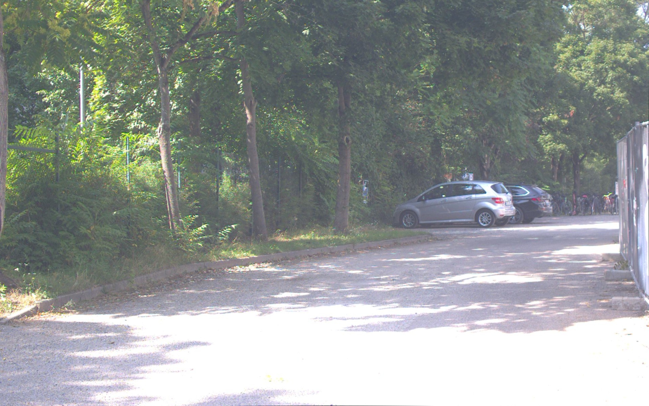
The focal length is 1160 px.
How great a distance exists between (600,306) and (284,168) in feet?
71.7

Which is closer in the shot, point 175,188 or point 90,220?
point 90,220

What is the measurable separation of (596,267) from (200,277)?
245 inches

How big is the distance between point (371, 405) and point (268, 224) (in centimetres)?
2019

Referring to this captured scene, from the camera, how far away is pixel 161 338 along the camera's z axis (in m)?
11.3

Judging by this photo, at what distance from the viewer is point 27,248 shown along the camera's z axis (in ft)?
49.6

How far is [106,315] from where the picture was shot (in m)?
13.0

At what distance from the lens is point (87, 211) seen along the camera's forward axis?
15688mm

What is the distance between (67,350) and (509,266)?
9.91m

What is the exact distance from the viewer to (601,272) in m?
17.4

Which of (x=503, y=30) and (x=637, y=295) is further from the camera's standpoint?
(x=503, y=30)

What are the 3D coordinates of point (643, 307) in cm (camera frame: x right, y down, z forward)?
(346, 115, 1247)

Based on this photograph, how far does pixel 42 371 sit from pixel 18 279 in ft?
13.2

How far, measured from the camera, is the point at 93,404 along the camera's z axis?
320 inches

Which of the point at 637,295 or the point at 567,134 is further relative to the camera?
the point at 567,134

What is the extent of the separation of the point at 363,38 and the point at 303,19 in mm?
3035

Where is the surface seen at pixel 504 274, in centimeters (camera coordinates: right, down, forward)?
(276, 114, 1753)

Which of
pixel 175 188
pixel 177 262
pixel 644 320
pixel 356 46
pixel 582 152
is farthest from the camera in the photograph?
pixel 582 152

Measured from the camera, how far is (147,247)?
58.2 ft

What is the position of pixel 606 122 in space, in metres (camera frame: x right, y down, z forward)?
(15.70, -4.18, 63.98)

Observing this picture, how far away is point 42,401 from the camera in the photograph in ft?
26.8

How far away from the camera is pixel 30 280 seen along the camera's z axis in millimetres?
13391

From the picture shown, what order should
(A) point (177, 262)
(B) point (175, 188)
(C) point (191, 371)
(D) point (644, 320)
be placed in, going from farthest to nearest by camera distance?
(B) point (175, 188) > (A) point (177, 262) > (D) point (644, 320) > (C) point (191, 371)
